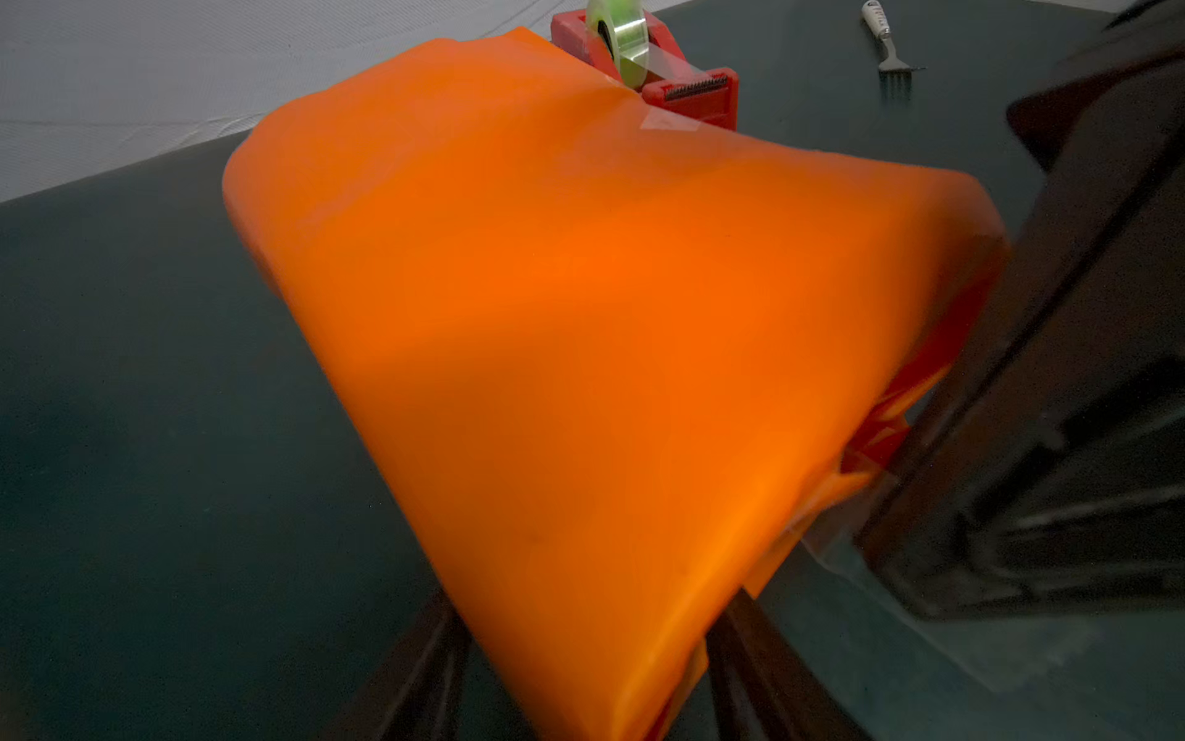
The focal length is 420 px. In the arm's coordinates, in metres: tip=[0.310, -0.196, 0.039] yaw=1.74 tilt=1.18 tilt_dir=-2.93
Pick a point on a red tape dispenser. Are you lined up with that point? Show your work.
Red tape dispenser: pixel (611, 34)
Where the gripper would land if it went straight down: (591, 628)
Error right in the image ≈ 0.019 m
Error up in the image ≈ 0.247 m
Image right, in the arm's axes = (cos(yaw), sin(yaw)) = (cos(1.74), sin(1.74)) = (-0.168, 0.986)
Image up, in the arm's axes = (-sin(yaw), cos(yaw)) = (-0.986, -0.168)
Move = error right * image right + error up * image up = 0.019 * (-0.168, 0.986) + 0.247 * (-0.986, -0.168) = (-0.247, -0.023) m
Target = tip + move = (0.310, -0.196) + (-0.247, -0.023) = (0.063, -0.219) m
Length of the move = sqrt((-0.247)^2 + (-0.023)^2) = 0.248 m
Lined up (within 0.02 m)? 0.248 >= 0.02, so no
